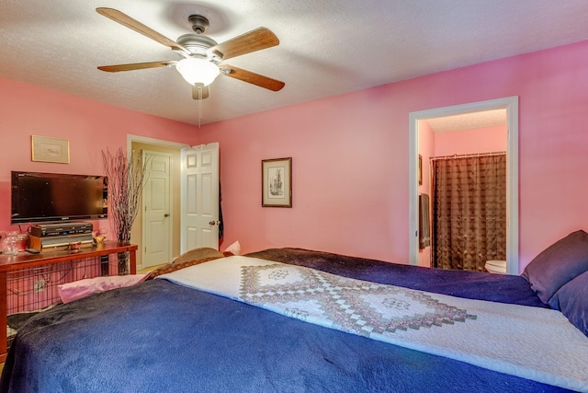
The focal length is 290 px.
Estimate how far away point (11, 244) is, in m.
2.605
